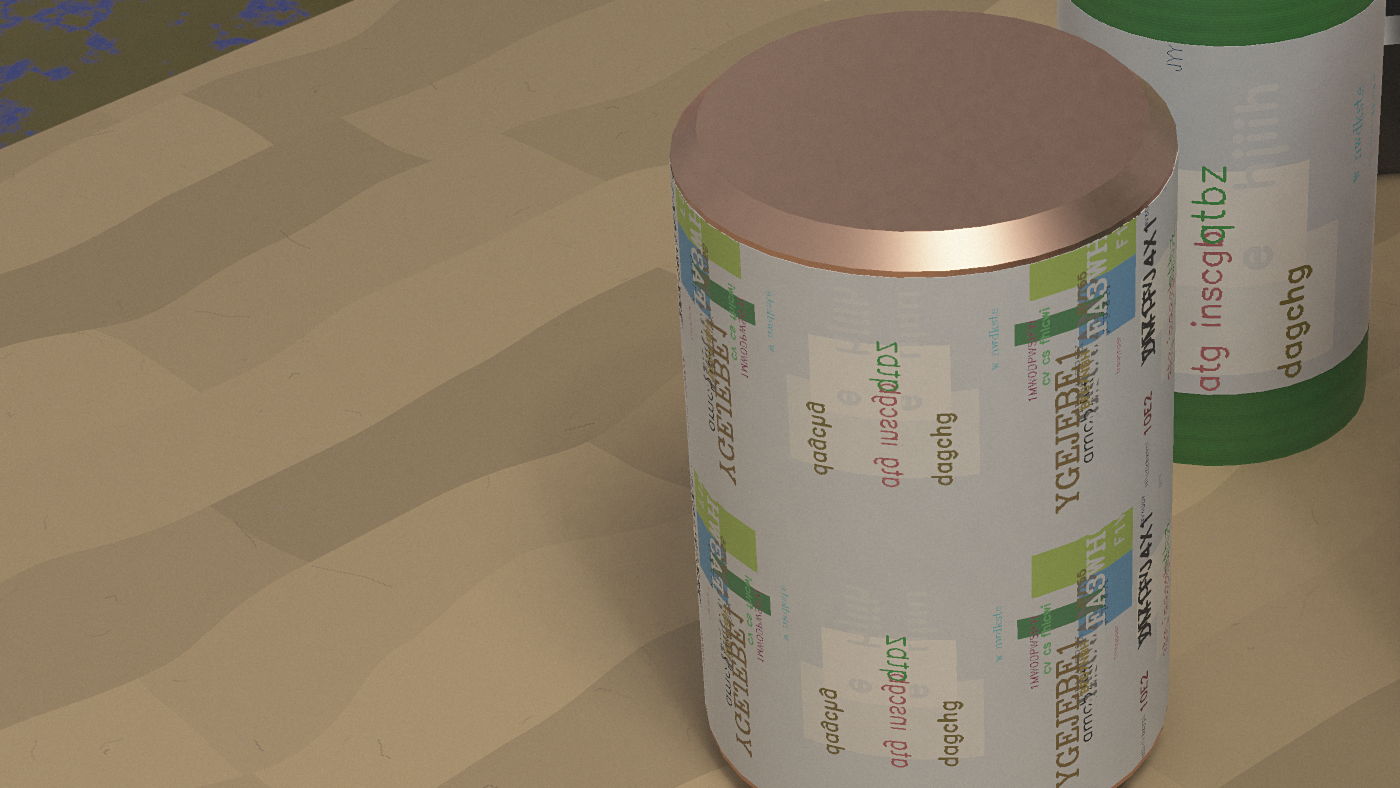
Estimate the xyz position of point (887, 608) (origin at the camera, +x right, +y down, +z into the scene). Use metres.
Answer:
(0.027, 0.031, 0.556)

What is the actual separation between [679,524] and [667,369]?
0.164 feet

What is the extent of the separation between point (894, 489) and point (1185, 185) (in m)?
0.118

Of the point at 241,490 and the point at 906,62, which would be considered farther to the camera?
the point at 241,490

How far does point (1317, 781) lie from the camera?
1.944 feet

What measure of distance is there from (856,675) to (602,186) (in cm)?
21.7

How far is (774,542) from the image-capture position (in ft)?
1.835

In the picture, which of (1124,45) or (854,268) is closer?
(854,268)

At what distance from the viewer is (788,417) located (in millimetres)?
544

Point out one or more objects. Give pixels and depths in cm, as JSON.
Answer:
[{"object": "can", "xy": [930, 404], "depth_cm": 53.5}]

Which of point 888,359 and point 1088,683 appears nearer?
point 888,359

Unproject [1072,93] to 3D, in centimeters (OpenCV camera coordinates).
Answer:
(5.4, -4.4, 55.5)

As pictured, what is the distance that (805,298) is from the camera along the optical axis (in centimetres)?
53.1

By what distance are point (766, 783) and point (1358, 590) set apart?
0.113 m

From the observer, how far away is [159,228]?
2.479 feet

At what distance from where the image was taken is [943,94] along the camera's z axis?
0.557 meters

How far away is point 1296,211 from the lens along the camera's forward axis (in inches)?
25.20

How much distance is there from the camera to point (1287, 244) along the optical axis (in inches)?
25.32
